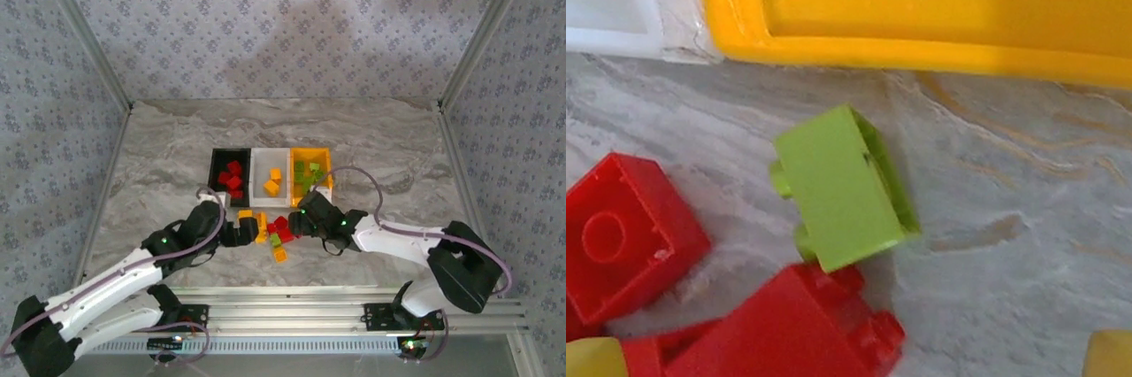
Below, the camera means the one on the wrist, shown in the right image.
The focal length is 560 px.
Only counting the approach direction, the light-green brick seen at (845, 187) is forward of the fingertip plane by 3.4 centimetres.
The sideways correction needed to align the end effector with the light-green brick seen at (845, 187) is 0.2 centimetres to the left.
